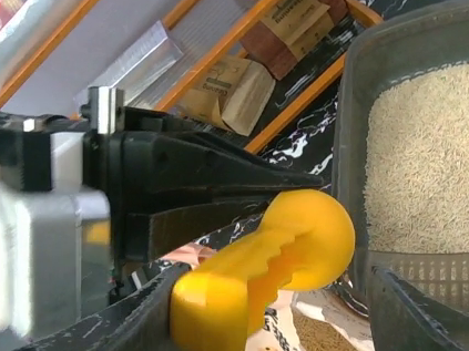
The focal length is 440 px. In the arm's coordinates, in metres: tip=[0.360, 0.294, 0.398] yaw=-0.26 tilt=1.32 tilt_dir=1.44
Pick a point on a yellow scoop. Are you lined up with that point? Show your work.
Yellow scoop: at (320, 246)
Going straight down, the gripper lands at: (281, 274)
Offset right in the image: about 0.000 m
Offset up in the image: about 0.023 m
Image right, in the arm's axes = (cos(yaw), sin(yaw)) = (cos(-0.26), sin(-0.26)) = (0.966, -0.257)
Image up, in the arm's axes = (-sin(yaw), cos(yaw)) = (0.257, 0.966)
Move = offset right * image right + offset up * image up = 0.000 * (0.966, -0.257) + 0.023 * (0.257, 0.966) = (0.006, 0.022) m
Target = tip + move = (0.360, 0.294) + (0.006, 0.022) = (0.366, 0.316) m
Length of the move = sqrt(0.006^2 + 0.022^2) = 0.023 m
Lined up (within 0.02 m)? 0.023 >= 0.02, so no
